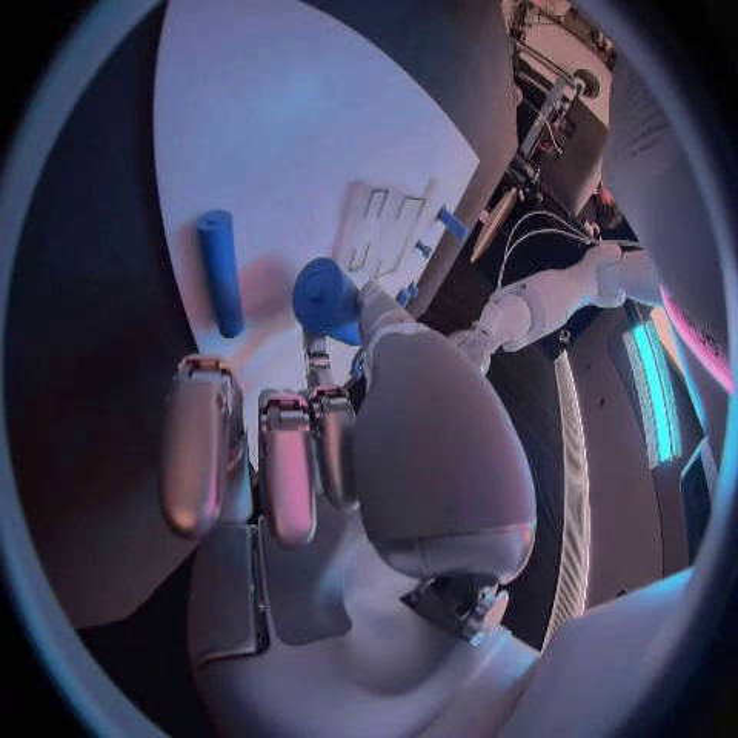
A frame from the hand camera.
What's the camera depth reading for the blue rod?
6.6 cm
The blue rod length?
4.7 cm
